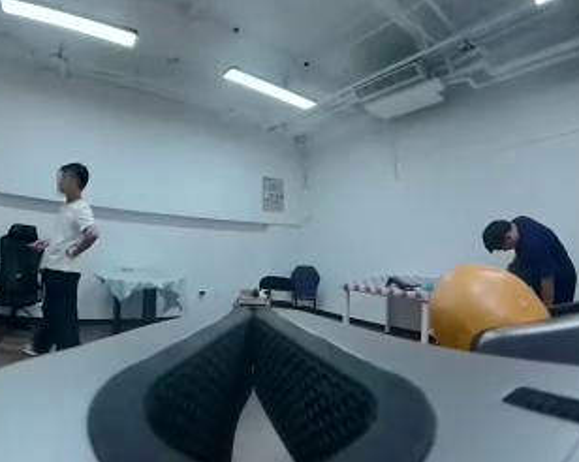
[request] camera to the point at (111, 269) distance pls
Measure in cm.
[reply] 321.5
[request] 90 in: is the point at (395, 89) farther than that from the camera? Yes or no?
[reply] Yes.
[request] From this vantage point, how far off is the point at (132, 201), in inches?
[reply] 138.1
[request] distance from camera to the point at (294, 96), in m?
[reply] 3.222
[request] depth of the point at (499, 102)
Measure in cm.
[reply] 298.5
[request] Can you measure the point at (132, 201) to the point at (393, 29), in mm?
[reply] 4059
